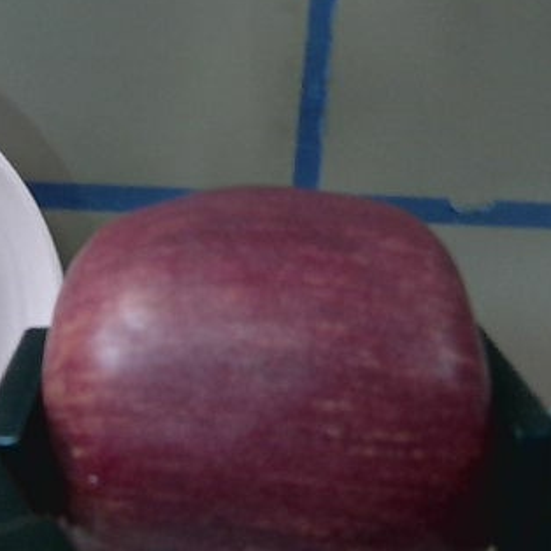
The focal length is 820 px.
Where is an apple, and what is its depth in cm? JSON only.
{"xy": [267, 395], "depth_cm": 11.1}
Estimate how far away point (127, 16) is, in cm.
29.0
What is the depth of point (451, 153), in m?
0.30
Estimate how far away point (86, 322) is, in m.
0.12
